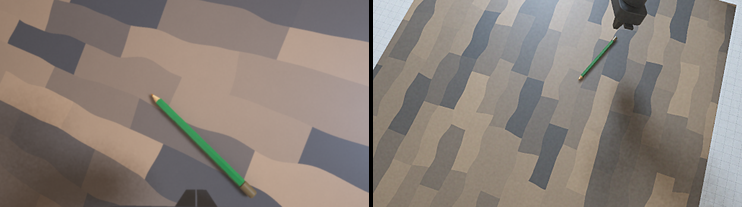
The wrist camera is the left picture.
- Depth ordering question: the surface at x=357, y=147 in front of the surface at x=157, y=176 relative to the camera? True or false?
- True
- Say which is nearer to the lens: the surface at x=13, y=20 or the pencil at x=206, y=147.
- The pencil at x=206, y=147
- Can you tell how far the surface at x=357, y=36 is from the camera? [millimeters]
- 210 mm
- How far does the surface at x=13, y=20 sit from the pencil at x=206, y=147? [millimeters]
- 350 mm
